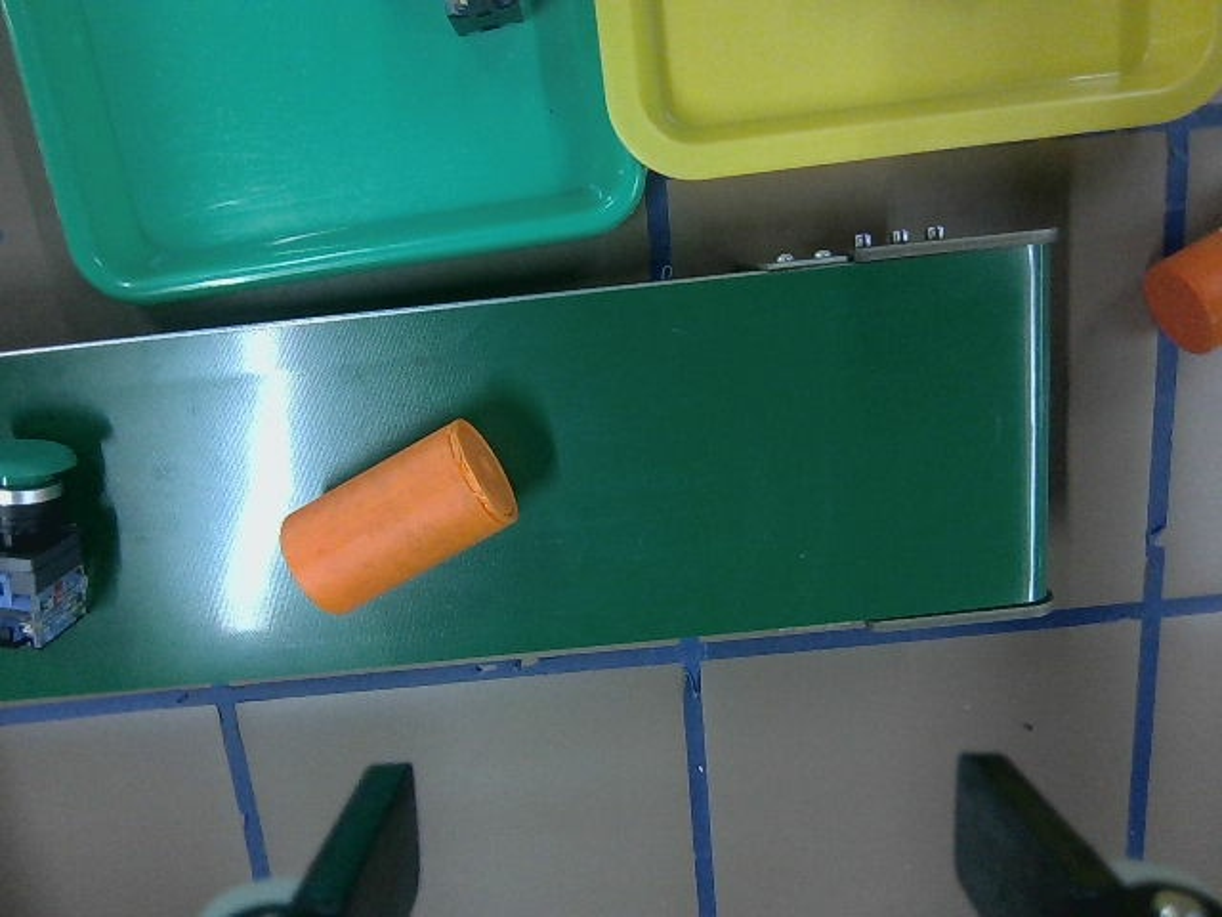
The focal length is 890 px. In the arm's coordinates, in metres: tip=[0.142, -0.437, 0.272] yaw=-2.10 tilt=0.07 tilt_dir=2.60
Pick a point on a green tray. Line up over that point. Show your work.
Green tray: pixel (231, 142)
Going straight down, the gripper lands at: (644, 505)
Error right in the image ≈ -0.178 m
Error up in the image ≈ 0.156 m
Image right, in the arm's axes = (cos(yaw), sin(yaw)) = (cos(-2.10), sin(-2.10)) = (-0.505, -0.863)
Image up, in the arm's axes = (-sin(yaw), cos(yaw)) = (0.863, -0.505)
Move = error right × image right + error up × image up = -0.178 × (-0.505, -0.863) + 0.156 × (0.863, -0.505) = (0.225, 0.075) m
Target = tip + move = (0.142, -0.437) + (0.225, 0.075) = (0.367, -0.362) m
Distance to move = √(0.225² + 0.075²) = 0.237 m
Lined up already (within 0.02 m)? 0.237 ≥ 0.02, so no
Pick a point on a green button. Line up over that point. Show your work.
Green button: pixel (31, 463)
Going straight down, the gripper lands at: (644, 505)
Error right in the image ≈ -0.237 m
Error up in the image ≈ 0.028 m
Image right, in the arm's axes = (cos(yaw), sin(yaw)) = (cos(-2.10), sin(-2.10)) = (-0.505, -0.863)
Image up, in the arm's axes = (-sin(yaw), cos(yaw)) = (0.863, -0.505)
Move = error right × image right + error up × image up = -0.237 × (-0.505, -0.863) + 0.028 × (0.863, -0.505) = (0.144, 0.190) m
Target = tip + move = (0.142, -0.437) + (0.144, 0.190) = (0.286, -0.247) m
Distance to move = √(0.144² + 0.190²) = 0.238 m
Lined up already (within 0.02 m)? 0.238 ≥ 0.02, so no
